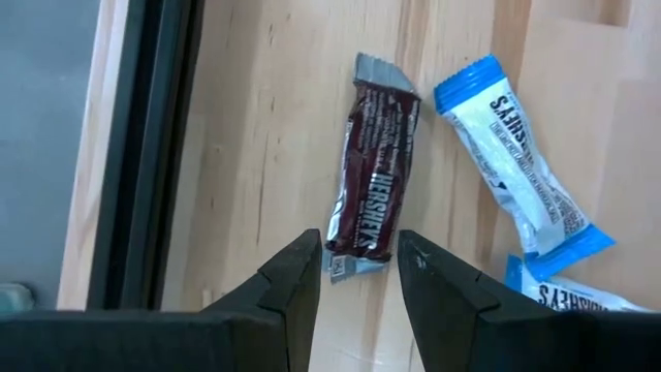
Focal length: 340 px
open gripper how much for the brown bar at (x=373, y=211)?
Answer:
2.8cm
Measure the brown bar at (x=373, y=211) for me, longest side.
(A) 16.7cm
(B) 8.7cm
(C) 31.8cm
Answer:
B
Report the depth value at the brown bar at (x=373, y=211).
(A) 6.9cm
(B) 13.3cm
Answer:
B
